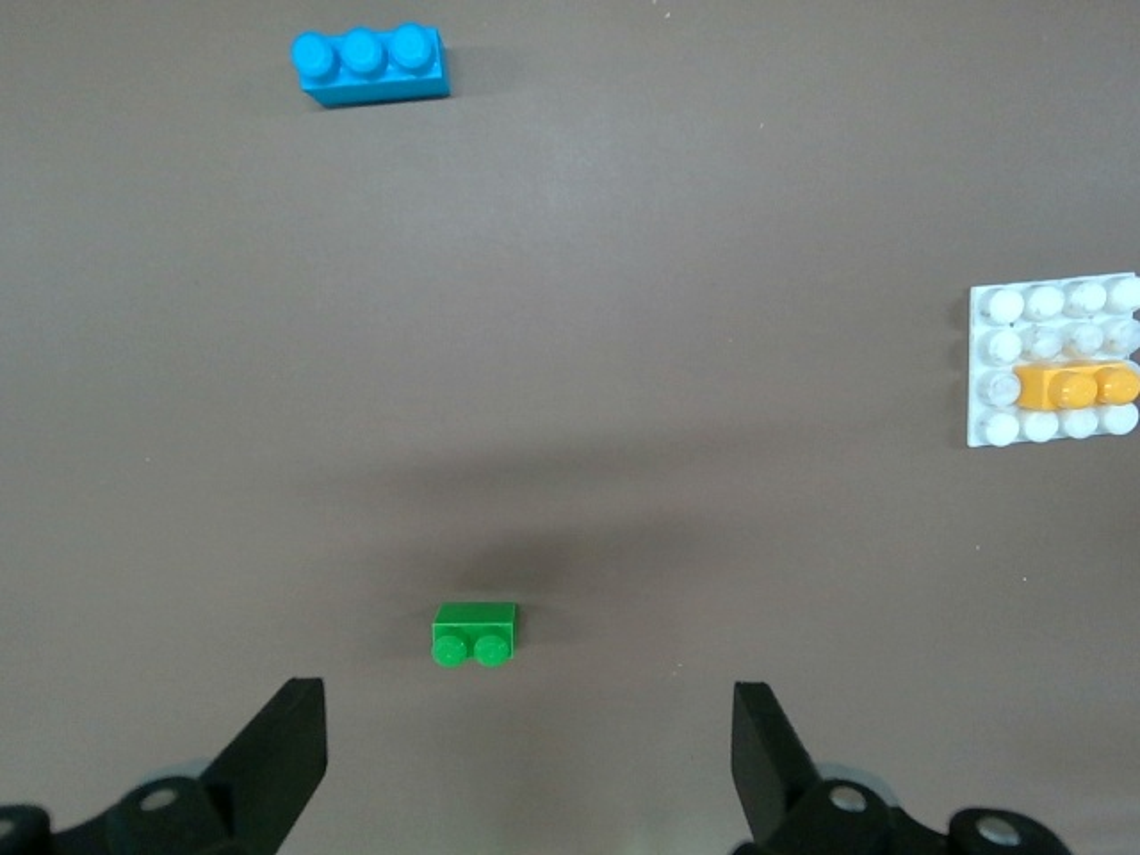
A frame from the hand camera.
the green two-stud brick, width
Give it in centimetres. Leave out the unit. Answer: 6.5
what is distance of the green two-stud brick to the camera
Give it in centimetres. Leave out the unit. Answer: 53.7
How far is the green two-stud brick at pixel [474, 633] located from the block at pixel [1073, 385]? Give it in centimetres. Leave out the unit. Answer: 49.2
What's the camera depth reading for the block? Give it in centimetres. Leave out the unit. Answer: 51.4
